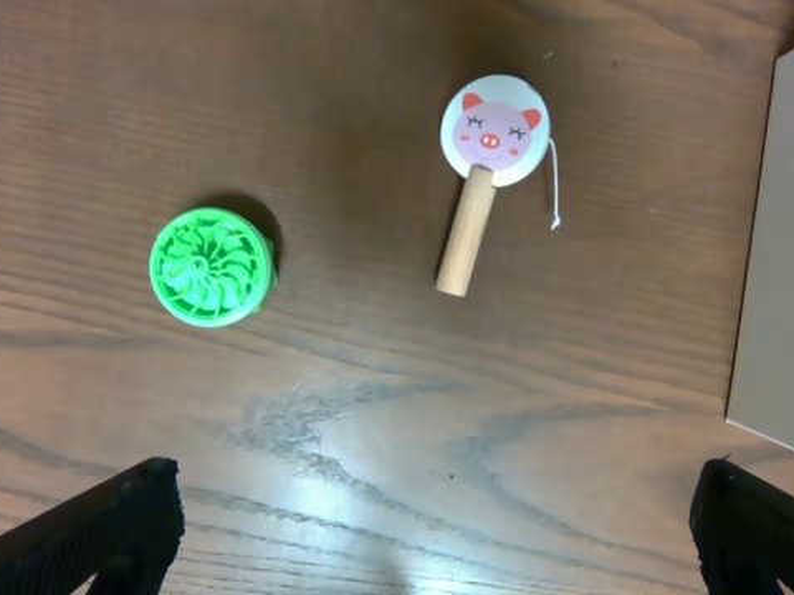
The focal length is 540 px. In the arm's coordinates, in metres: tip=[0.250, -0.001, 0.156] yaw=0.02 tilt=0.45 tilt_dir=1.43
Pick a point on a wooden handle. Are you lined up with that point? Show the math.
Wooden handle: pixel (478, 190)
Spot straight below the gripper: (400, 363)
Gap right in the picture ~ 0.034 m
Gap up in the picture ~ 0.081 m
Picture right, in the arm's axes = (cos(yaw), sin(yaw)) = (cos(0.02), sin(0.02)) = (1.000, 0.020)
Picture up, in the arm's axes = (-sin(yaw), cos(yaw)) = (-0.020, 1.000)
Move = gap right * picture right + gap up * picture up = 0.034 * (1.000, 0.020) + 0.081 * (-0.020, 1.000) = (0.032, 0.082) m
Goal = tip + move = (0.250, -0.001) + (0.032, 0.082) = (0.282, 0.081) m
Length of the move = sqrt(0.032**2 + 0.082**2) = 0.088 m
Lined up (within 0.02 m)? 0.088 >= 0.02, so no
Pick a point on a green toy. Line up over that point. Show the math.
Green toy: pixel (214, 275)
Spot straight below the gripper: (400, 363)
Gap right in the picture ~ -0.082 m
Gap up in the picture ~ 0.042 m
Picture right, in the arm's axes = (cos(yaw), sin(yaw)) = (cos(0.02), sin(0.02)) = (1.000, 0.020)
Picture up, in the arm's axes = (-sin(yaw), cos(yaw)) = (-0.020, 1.000)
Move = gap right * picture right + gap up * picture up = -0.082 * (1.000, 0.020) + 0.042 * (-0.020, 1.000) = (-0.083, 0.040) m
Goal = tip + move = (0.250, -0.001) + (-0.083, 0.040) = (0.167, 0.039) m
Length of the move = sqrt((-0.083)**2 + 0.040**2) = 0.092 m
Lined up before the move (within 0.02 m)? 0.092 >= 0.02, so no
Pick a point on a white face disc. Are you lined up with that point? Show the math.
White face disc: pixel (497, 116)
Spot straight below the gripper: (400, 363)
Gap right in the picture ~ 0.041 m
Gap up in the picture ~ 0.115 m
Picture right, in the arm's axes = (cos(yaw), sin(yaw)) = (cos(0.02), sin(0.02)) = (1.000, 0.020)
Picture up, in the arm's axes = (-sin(yaw), cos(yaw)) = (-0.020, 1.000)
Move = gap right * picture right + gap up * picture up = 0.041 * (1.000, 0.020) + 0.115 * (-0.020, 1.000) = (0.039, 0.116) m
Goal = tip + move = (0.250, -0.001) + (0.039, 0.116) = (0.289, 0.115) m
Length of the move = sqrt(0.039**2 + 0.116**2) = 0.122 m
Lined up (within 0.02 m)? 0.122 >= 0.02, so no
